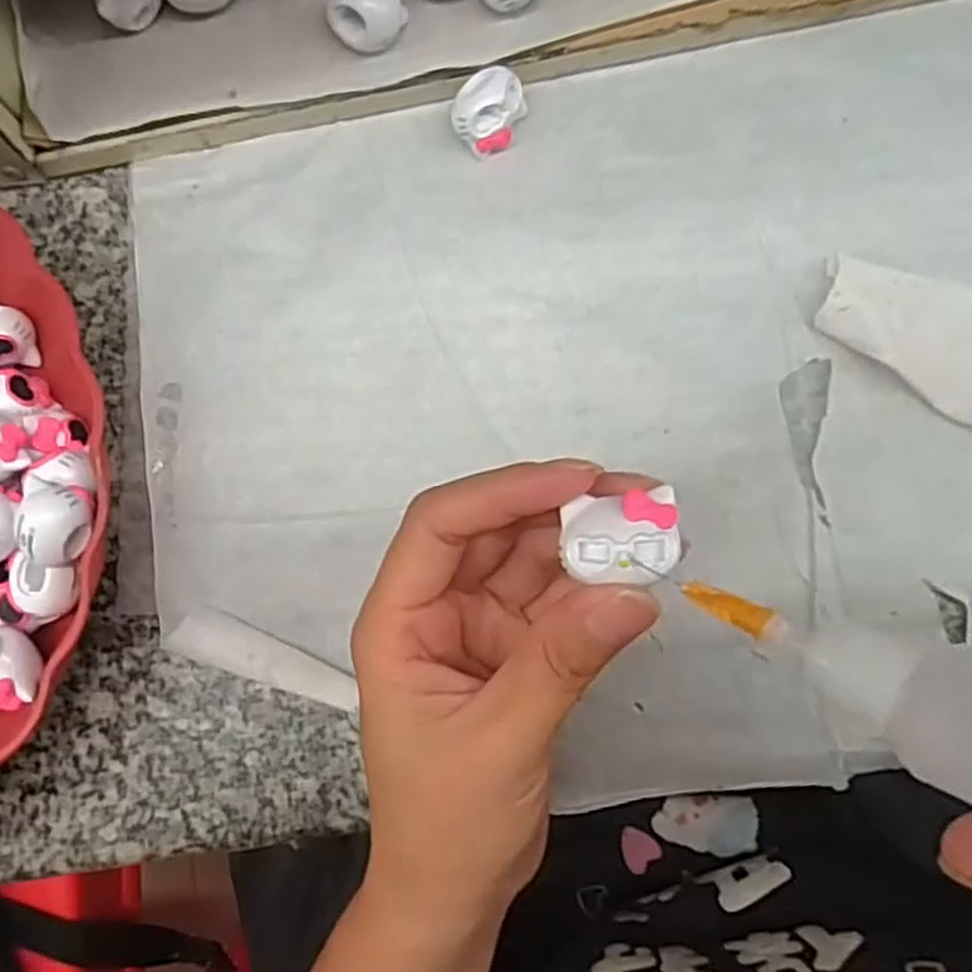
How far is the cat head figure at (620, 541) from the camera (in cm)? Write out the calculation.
Endpoints: (558, 538), (682, 538)
True size ≈ 2.6 cm
Size in the image = 682 - 558 = 124 px
Focal length ≈ 800 px
Depth = focal length · true size / size in the image = 800 · 2.6 / 124 = 16.8 cm
